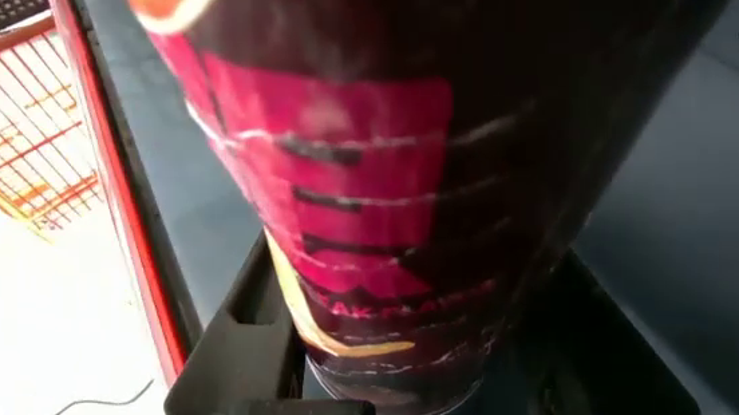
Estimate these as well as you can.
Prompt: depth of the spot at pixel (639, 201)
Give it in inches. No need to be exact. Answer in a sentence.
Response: The distance between the lens and the spot at pixel (639, 201) is 7in.

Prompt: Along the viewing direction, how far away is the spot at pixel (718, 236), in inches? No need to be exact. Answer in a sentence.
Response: The range from the camera to the spot at pixel (718, 236) is 7in.

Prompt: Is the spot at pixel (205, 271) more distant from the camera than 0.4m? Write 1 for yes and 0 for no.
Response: 0

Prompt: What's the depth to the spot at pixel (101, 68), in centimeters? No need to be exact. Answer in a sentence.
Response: The range from the camera to the spot at pixel (101, 68) is 22cm.

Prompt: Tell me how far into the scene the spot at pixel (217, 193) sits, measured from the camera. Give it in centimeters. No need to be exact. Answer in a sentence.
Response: In camera coordinates, the spot at pixel (217, 193) has a depth of 18cm.

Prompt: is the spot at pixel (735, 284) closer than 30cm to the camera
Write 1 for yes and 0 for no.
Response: 1

